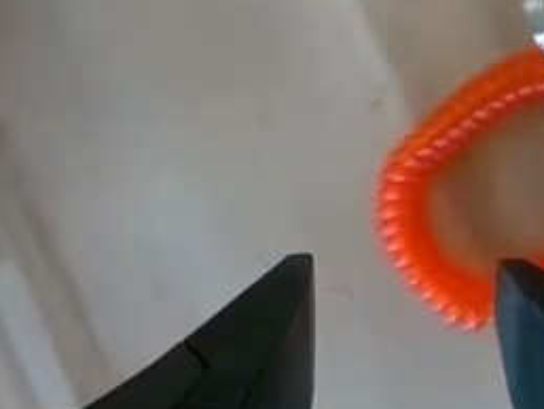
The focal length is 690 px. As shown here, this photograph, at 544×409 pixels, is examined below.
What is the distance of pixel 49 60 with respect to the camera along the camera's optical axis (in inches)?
6.12

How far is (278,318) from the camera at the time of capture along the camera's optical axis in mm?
84

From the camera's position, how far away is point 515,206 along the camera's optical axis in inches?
5.14

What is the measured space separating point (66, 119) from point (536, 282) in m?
0.107

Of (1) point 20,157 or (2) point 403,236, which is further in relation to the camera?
(1) point 20,157

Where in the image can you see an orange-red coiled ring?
(517,196)

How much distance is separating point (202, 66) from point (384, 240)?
5.3 centimetres

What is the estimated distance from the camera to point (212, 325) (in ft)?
0.270

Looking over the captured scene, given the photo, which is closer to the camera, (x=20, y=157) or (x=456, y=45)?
(x=456, y=45)

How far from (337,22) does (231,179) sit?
39 millimetres

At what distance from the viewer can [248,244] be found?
0.146m

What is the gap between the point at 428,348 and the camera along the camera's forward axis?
0.138m

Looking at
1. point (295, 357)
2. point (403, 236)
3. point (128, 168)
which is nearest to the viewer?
point (295, 357)

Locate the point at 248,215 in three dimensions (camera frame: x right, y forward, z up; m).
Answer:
(-0.005, 0.146, -0.002)

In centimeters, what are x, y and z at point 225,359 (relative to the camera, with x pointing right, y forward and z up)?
(-0.5, 7.3, -1.6)

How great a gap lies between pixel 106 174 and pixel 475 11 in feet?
0.279

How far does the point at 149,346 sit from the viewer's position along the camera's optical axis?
15.4 centimetres

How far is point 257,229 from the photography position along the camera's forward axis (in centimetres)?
14.5
